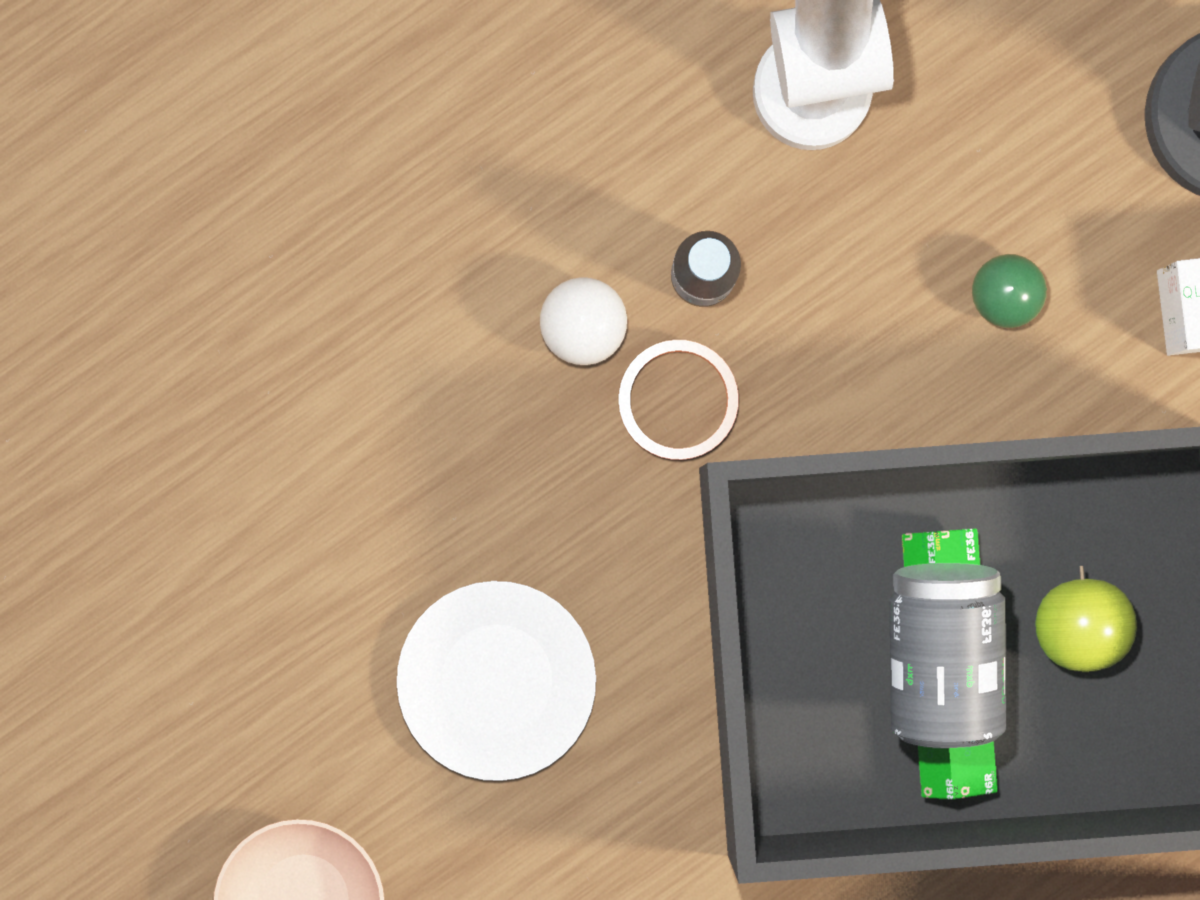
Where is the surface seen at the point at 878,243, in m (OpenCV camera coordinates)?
(0.216, -0.160, 2.171)

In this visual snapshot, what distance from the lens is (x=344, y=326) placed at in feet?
7.12

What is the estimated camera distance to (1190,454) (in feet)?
7.10

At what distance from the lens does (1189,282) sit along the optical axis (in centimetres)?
209.2

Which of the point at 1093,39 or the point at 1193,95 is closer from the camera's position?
the point at 1193,95

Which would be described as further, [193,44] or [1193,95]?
[193,44]

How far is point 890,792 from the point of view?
7.074 ft

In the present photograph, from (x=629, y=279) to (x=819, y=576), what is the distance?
273 mm

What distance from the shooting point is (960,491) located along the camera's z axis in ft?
7.09

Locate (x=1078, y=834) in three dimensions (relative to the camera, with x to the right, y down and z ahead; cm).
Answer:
(34.5, 27.7, 201.8)

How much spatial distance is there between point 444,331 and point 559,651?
26.3 cm

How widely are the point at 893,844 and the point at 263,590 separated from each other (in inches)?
20.53

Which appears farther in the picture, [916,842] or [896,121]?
[896,121]

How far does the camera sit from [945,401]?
7.111 ft

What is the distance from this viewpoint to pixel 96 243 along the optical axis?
85.46 inches

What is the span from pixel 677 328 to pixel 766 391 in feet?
0.28

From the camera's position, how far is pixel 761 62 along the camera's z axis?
2143mm
